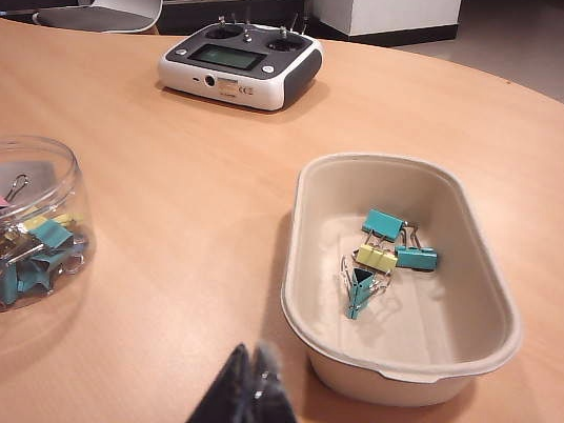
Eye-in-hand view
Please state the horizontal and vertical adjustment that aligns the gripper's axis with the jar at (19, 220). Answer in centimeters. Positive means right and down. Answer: [-14.4, 8.1]
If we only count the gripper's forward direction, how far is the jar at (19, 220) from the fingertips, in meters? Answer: 0.146
